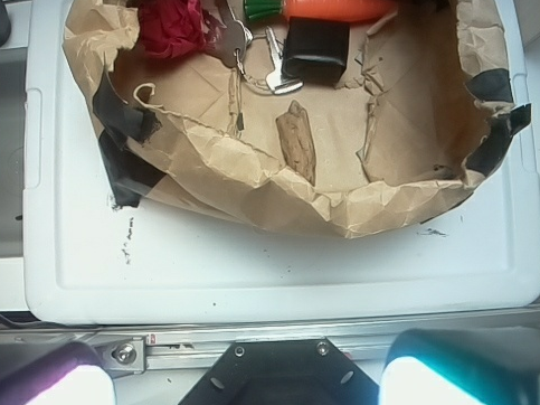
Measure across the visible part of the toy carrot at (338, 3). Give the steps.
Actual span ≈ 12.3 cm
Endpoints: (244, 2), (395, 4)
Span in the image = sqrt((395 - 244)^2 + (4 - 2)^2) = 151 px
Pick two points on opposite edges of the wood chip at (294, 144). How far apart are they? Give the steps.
Actual span ≈ 2.5 cm
Endpoints: (280, 148), (312, 141)
Span in the image = sqrt((312 - 280)^2 + (148 - 141)^2) = 33 px
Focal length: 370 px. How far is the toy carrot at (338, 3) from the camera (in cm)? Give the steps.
Distance from the camera = focal length * actual span / span in the image = 370 * 12.3 / 151 = 30.1 cm
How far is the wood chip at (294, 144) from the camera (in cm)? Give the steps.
Distance from the camera = focal length * actual span / span in the image = 370 * 2.5 / 33 = 28.0 cm
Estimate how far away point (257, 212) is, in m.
0.184
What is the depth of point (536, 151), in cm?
28.2
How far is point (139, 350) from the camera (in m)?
0.285
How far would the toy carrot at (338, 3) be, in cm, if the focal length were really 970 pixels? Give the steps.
Distance from the camera = focal length * actual span / span in the image = 970 * 12.3 / 151 = 79.0 cm
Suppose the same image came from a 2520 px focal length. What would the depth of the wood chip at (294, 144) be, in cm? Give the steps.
Distance from the camera = focal length * actual span / span in the image = 2520 * 2.5 / 33 = 190.9 cm
